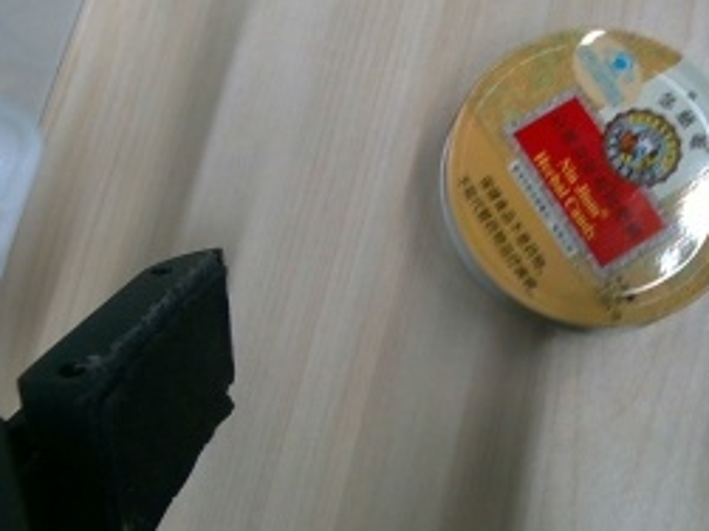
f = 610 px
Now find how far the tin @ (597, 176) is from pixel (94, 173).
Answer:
129 mm.
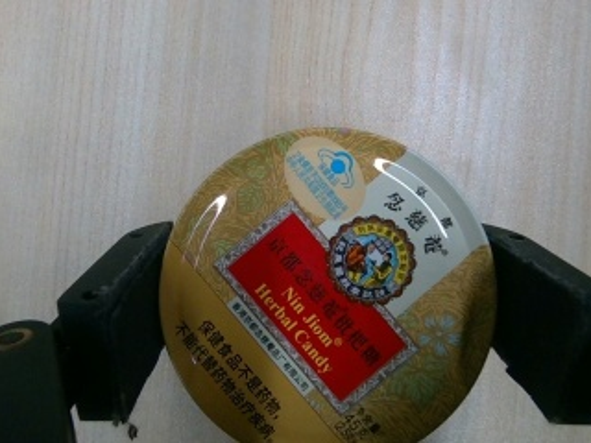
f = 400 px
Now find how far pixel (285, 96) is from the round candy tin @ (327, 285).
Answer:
59 mm.
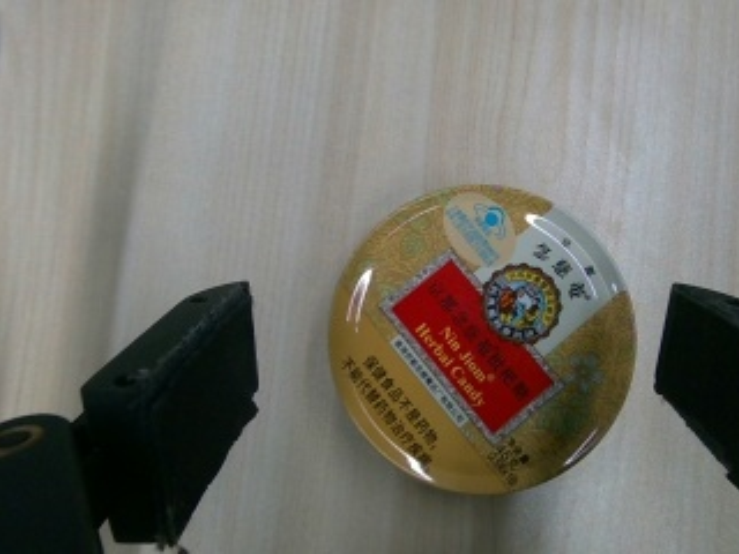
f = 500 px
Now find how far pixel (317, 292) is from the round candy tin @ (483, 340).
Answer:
50 mm.
